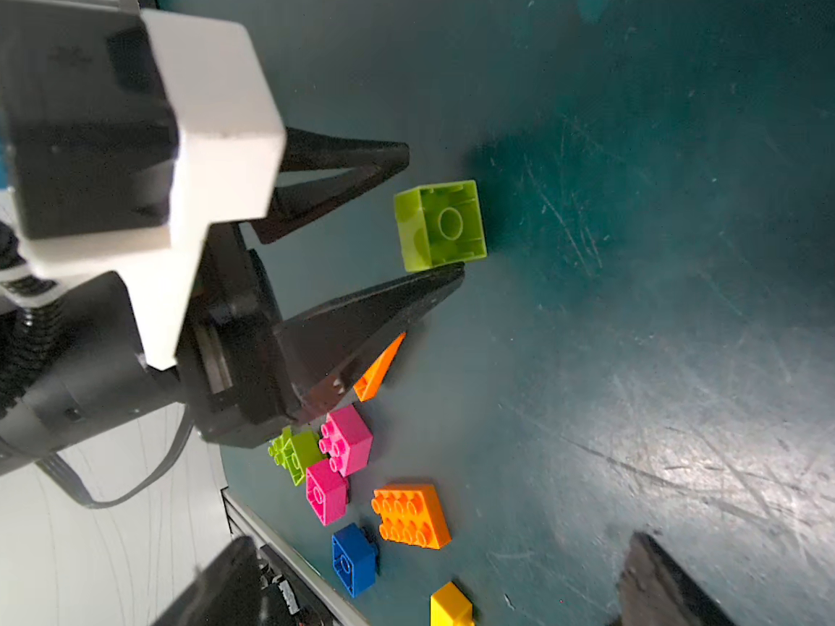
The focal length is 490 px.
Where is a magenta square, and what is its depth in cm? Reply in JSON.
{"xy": [328, 486], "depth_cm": 37.8}
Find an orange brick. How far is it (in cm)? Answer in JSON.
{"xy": [405, 504], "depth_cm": 29.5}
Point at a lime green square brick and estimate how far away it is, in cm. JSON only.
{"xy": [294, 449], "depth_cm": 40.9}
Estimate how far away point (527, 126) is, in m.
0.188
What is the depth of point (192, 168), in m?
0.103
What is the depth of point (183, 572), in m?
0.794
